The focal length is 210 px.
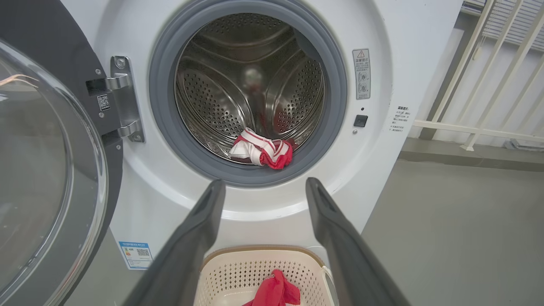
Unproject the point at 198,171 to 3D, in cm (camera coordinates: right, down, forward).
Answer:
(-15.1, 1.4, 41.6)

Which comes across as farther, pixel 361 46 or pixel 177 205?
pixel 177 205

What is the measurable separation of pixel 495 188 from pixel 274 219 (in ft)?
4.93

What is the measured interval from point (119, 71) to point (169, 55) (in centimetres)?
8.3

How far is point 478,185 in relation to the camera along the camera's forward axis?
1.20 meters

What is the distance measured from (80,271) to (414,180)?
1393mm

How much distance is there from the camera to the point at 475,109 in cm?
142.2

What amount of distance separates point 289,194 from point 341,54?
289mm

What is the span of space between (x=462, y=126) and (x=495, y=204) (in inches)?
26.46

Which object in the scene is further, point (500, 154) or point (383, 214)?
point (500, 154)

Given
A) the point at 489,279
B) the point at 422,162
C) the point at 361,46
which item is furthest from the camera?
the point at 422,162

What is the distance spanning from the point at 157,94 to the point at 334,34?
29.8cm

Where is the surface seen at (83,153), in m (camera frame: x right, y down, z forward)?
(-0.204, -0.012, 0.215)

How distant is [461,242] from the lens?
0.79 meters

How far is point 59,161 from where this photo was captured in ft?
0.75

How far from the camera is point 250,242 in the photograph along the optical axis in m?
0.51

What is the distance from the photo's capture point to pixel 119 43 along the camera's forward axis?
0.971ft

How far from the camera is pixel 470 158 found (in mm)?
1406

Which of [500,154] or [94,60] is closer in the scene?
[94,60]

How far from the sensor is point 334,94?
0.36 meters

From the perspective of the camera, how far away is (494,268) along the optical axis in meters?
0.69

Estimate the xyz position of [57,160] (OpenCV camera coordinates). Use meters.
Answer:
(-0.250, -0.004, 0.227)

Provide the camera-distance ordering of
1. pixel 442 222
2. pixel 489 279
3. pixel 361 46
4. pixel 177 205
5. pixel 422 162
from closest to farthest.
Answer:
1. pixel 361 46
2. pixel 177 205
3. pixel 489 279
4. pixel 442 222
5. pixel 422 162
